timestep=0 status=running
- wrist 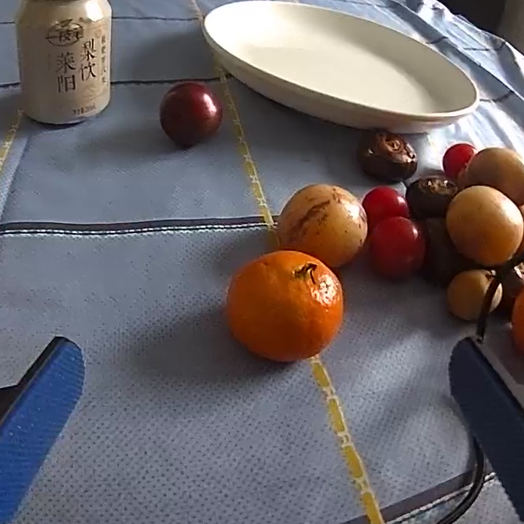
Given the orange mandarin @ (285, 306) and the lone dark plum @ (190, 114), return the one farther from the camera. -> the lone dark plum
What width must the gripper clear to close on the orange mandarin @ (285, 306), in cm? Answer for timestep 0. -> 4.6 cm
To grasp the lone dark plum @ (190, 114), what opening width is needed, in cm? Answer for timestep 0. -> 3.8 cm
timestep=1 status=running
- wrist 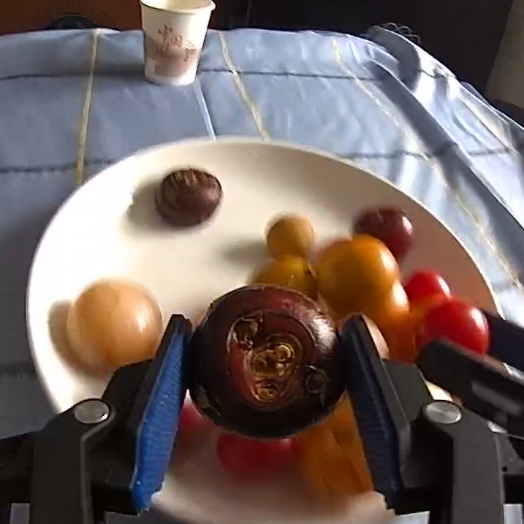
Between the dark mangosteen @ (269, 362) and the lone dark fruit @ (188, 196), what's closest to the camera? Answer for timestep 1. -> the dark mangosteen
